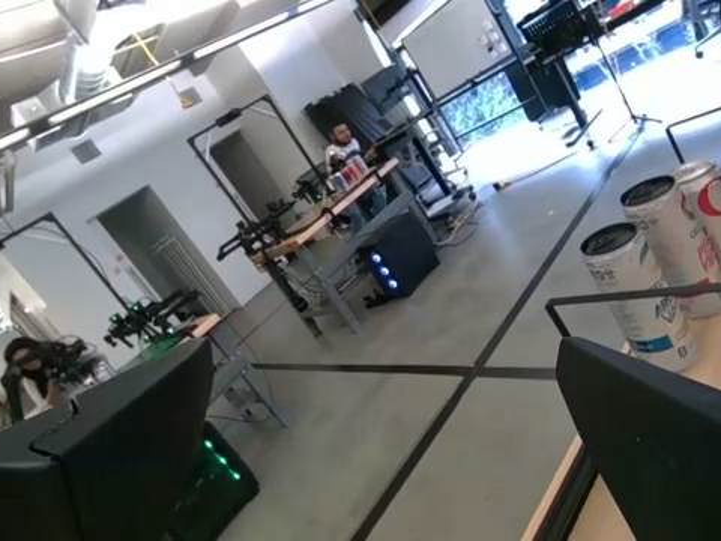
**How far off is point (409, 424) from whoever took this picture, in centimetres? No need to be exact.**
~224 centimetres.

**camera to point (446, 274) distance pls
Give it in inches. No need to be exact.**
~141 inches.

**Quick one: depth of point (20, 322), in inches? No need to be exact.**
~147 inches.

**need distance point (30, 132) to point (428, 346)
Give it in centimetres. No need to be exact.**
~308 centimetres.

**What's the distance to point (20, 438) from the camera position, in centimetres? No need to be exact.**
~6 centimetres.

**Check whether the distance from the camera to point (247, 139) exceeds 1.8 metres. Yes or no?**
Yes.

